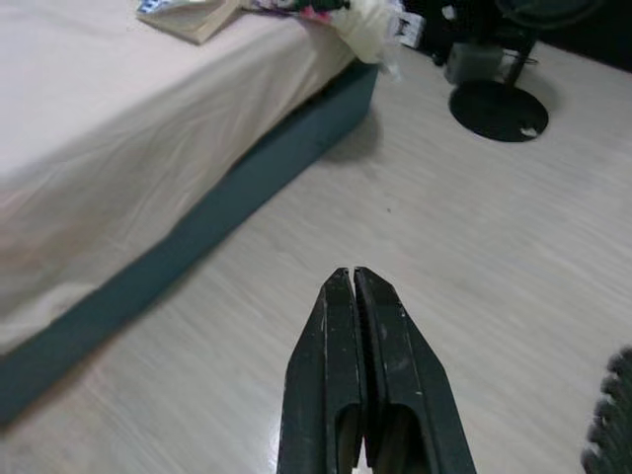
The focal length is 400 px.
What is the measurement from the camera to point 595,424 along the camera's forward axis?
76.3cm

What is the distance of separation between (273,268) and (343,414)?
0.867 m

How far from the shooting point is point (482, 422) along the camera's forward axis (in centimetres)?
75.2

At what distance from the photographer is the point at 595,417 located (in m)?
0.772

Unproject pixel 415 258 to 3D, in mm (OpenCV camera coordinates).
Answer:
(236, 60, 961)

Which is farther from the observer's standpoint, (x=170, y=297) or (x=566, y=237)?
(x=566, y=237)

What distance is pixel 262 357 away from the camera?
803 millimetres

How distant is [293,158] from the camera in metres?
1.015

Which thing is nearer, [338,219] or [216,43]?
[216,43]

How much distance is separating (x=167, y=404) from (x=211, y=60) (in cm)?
61.6

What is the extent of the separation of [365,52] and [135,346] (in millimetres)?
759

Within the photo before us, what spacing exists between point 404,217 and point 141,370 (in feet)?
2.272

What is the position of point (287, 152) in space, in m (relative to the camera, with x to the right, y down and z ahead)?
(-0.068, -0.193, 0.970)

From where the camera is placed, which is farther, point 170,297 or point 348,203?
point 348,203

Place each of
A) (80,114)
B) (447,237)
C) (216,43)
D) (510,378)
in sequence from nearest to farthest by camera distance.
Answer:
(80,114)
(216,43)
(510,378)
(447,237)

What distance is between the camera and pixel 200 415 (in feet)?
2.409

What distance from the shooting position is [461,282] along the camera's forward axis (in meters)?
0.928

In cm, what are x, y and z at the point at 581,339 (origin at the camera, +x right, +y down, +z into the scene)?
(56.9, 22.7, 86.3)

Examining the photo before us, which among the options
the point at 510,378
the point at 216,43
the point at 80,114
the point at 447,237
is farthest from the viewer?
the point at 447,237

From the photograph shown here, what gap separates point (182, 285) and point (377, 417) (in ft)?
2.875

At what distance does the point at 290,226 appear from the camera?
3.284 feet

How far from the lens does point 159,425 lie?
0.721 metres

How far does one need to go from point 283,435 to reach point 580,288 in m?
1.074
